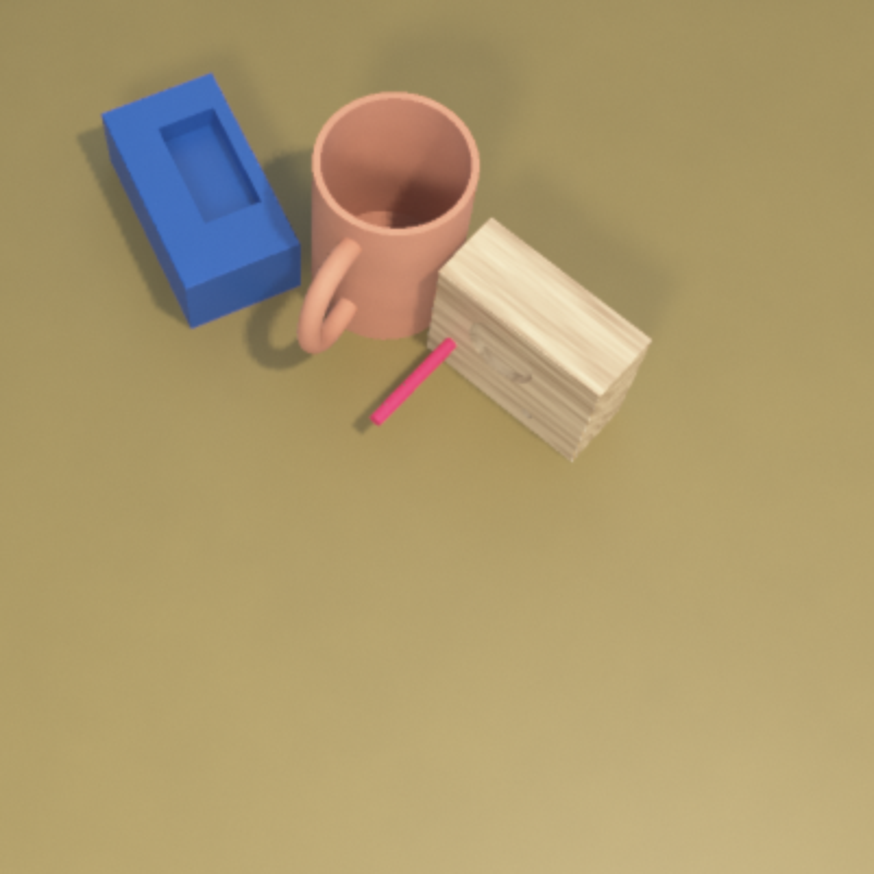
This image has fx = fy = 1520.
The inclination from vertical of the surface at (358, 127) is 0 deg.
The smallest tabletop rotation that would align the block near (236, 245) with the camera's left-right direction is 64 deg.
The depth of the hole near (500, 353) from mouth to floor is 0.4 cm.
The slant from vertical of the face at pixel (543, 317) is 90 deg.
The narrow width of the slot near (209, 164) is 2.7 cm.
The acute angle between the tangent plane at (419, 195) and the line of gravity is 0 deg.
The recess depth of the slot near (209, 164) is 1.2 cm.
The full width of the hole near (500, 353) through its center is 3.4 cm.
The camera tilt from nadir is 24 deg.
